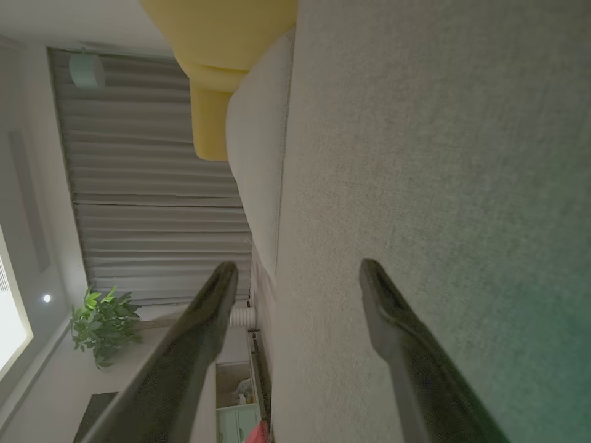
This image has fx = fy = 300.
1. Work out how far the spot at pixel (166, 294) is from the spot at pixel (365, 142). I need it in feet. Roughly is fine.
approximately 14 ft
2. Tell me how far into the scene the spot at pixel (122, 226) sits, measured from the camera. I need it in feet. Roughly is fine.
approximately 12 ft
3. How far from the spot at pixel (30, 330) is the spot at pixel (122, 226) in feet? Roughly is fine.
approximately 5 ft
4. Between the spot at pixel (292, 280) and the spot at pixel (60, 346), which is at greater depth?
the spot at pixel (60, 346)
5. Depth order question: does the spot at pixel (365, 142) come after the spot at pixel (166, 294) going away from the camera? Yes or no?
no
